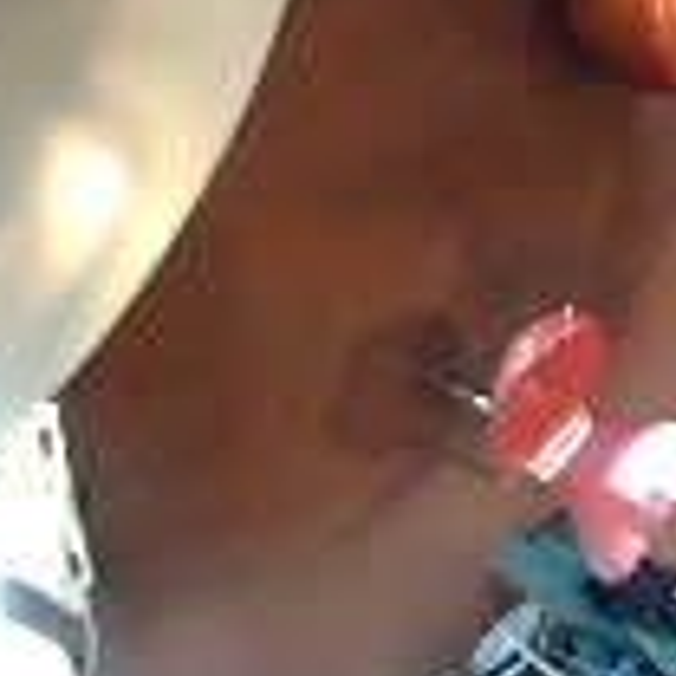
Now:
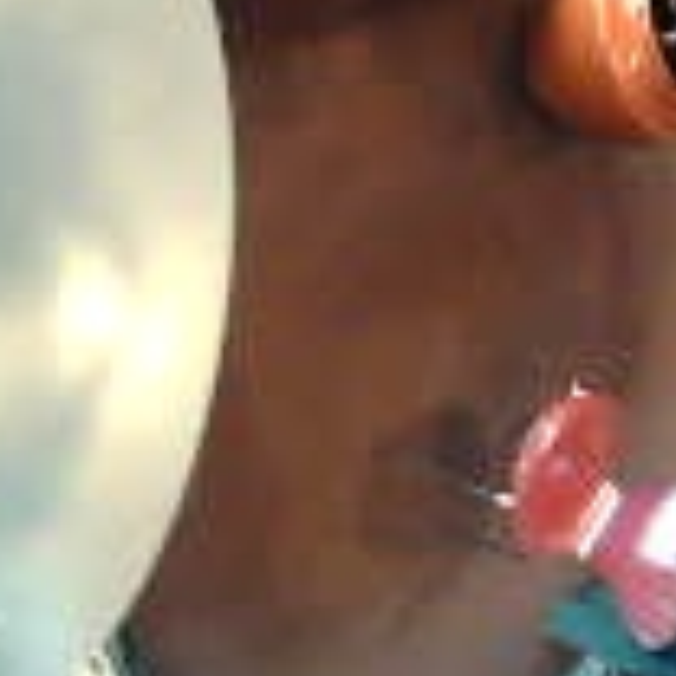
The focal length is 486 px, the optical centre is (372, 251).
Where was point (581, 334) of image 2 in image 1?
[574, 270]
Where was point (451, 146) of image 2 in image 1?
[481, 54]
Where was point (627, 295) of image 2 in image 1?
[624, 246]
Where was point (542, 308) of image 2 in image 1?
[542, 236]
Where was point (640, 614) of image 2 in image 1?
[598, 546]
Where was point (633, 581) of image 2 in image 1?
[597, 511]
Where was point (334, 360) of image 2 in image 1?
[333, 240]
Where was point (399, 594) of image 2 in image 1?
[359, 495]
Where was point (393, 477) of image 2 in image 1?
[371, 372]
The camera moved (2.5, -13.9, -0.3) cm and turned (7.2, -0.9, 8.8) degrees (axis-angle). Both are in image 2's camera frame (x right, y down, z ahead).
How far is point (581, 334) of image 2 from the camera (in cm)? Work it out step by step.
In image 1: (574, 270)
Lens distortion: too large to triangulate
Estimated depth ≈ 180.3 cm
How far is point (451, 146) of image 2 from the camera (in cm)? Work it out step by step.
In image 1: (481, 54)
Lens distortion: too large to triangulate
Estimated depth ≈ 143.7 cm
